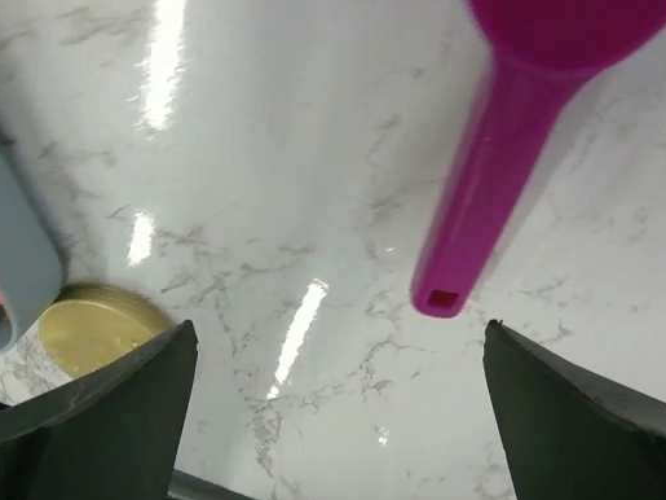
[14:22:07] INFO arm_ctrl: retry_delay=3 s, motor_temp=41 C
<question>does the camera sit more than 8.6 centimetres from the scoop near <516, 152>
(Y/N)</question>
<answer>Y</answer>
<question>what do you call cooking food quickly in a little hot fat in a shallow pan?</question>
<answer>sautéing</answer>
<question>Work out how far the point at <467, 318> is from the camera's viewpoint. Report lengths in centimeters. Digits only.</question>
<answer>23.5</answer>
<question>Let me know the depth of the point at <154, 444>. Report lengths in centimeters. Digits only.</question>
<answer>11.6</answer>
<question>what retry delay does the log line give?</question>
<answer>3 s</answer>
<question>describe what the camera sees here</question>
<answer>A white marble-look surface with a purple-handled utensil at the upper right, a round gold item and part of a grey-blue object on the left, and two dark gripper fingers at the bottom.</answer>
<question>I want to know how far the point at <358, 316> is from the scoop near <516, 152>. Report lengths in centimeters. Digits only.</question>
<answer>11.4</answer>
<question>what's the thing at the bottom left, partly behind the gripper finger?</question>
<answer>a round gold-coloured lid or disc</answer>
